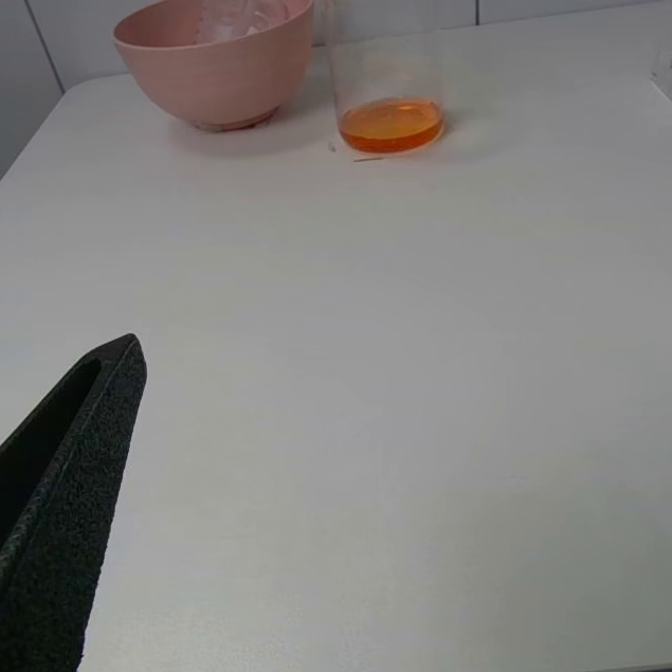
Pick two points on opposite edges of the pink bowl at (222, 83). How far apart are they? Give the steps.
Physical size ≈ 12.6 cm
Opposite edges: (127, 65), (307, 65)
Size in the image = 307 - 127 = 180 px
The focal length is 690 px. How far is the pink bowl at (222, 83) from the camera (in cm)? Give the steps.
Depth = focal length * physical size / size in the image = 690 * 12.6 / 180 = 48.3 cm
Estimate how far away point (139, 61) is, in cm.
46.8
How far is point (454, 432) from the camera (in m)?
0.283
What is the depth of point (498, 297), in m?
0.338
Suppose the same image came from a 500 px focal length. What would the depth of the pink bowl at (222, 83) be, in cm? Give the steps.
Depth = focal length * physical size / size in the image = 500 * 12.6 / 180 = 35.0 cm
